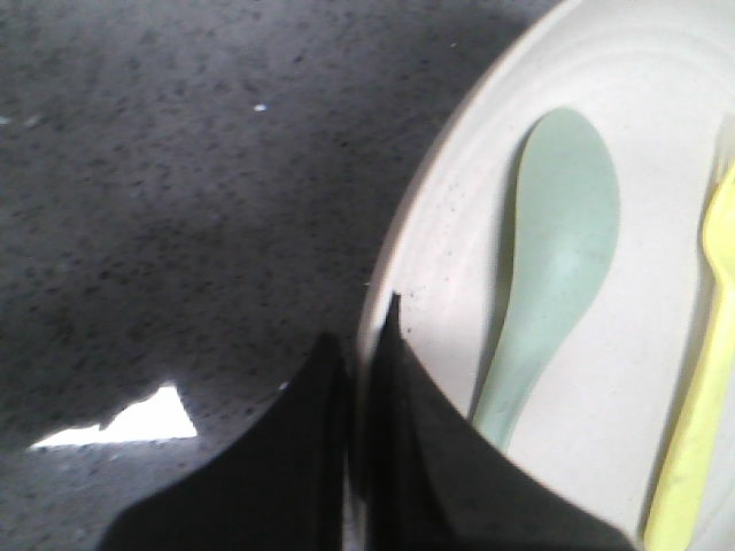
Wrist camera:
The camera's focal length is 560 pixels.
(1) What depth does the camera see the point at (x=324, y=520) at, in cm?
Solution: 6.5cm
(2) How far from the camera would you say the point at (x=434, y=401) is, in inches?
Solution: 3.5in
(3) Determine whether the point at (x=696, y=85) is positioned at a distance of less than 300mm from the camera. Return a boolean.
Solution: true
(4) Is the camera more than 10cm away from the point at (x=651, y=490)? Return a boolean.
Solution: true
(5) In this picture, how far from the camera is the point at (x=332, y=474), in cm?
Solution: 8.4cm
